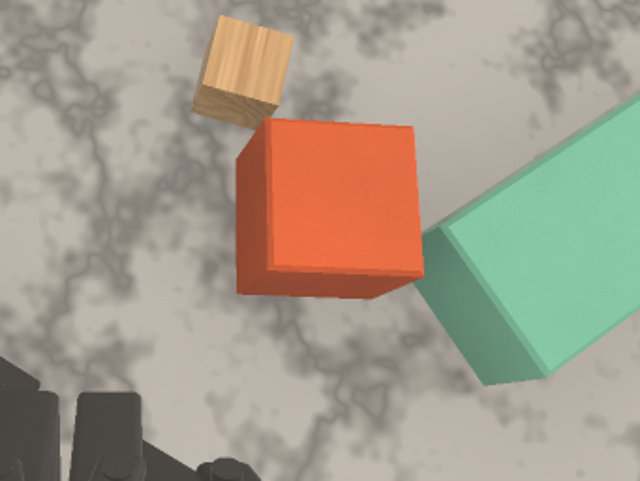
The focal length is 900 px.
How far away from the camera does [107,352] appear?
0.686 ft

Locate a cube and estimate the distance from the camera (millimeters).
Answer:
(327, 209), 196 millimeters

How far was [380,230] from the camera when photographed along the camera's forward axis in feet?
0.652

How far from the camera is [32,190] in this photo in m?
0.212

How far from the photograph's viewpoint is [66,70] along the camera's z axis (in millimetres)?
220

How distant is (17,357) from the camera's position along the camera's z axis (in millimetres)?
203

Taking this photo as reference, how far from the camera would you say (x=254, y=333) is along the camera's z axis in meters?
0.221

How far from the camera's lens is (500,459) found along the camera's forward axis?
23.2 cm
